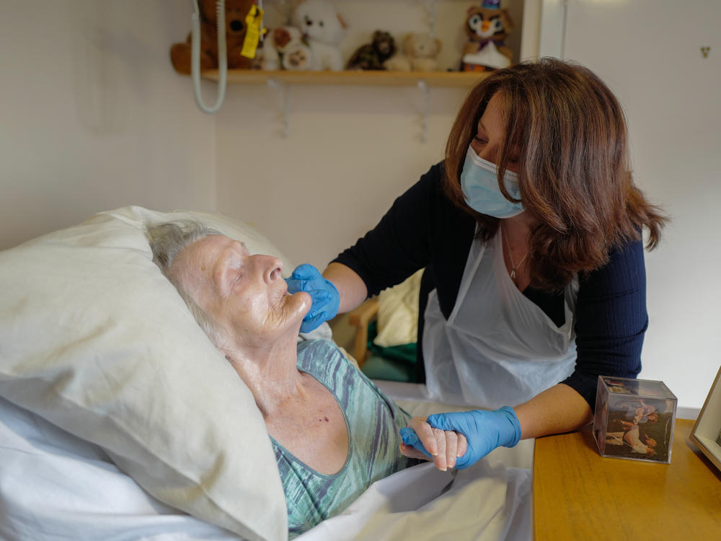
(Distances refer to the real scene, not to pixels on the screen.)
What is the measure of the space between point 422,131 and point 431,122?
6 centimetres

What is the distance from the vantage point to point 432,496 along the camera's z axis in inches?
46.4

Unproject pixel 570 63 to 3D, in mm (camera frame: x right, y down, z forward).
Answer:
(473, -467, 1336)

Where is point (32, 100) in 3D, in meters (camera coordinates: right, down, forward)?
(-0.97, -0.50, 1.76)

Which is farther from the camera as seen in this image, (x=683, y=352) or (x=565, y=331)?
(x=683, y=352)

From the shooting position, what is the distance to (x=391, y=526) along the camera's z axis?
38.7 inches

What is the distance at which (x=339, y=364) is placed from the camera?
133 cm

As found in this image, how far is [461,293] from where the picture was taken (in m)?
1.56

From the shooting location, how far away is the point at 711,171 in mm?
2322

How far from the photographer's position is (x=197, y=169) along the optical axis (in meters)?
2.96

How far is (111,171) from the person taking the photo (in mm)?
2203

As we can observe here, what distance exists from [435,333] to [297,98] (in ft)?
5.70

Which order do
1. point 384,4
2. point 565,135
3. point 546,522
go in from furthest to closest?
point 384,4
point 565,135
point 546,522

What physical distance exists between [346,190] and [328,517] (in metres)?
2.21

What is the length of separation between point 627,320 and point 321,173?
7.00 ft

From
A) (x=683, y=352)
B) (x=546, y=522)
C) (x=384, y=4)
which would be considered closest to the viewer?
(x=546, y=522)

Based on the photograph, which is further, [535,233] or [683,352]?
[683,352]

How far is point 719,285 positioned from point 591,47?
1.07 metres

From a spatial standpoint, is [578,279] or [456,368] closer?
[578,279]

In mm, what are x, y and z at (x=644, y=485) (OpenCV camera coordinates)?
(425, 322, 890)

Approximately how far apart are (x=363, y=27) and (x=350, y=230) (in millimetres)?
1004

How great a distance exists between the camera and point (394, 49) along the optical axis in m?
2.87

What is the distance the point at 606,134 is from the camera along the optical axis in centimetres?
116
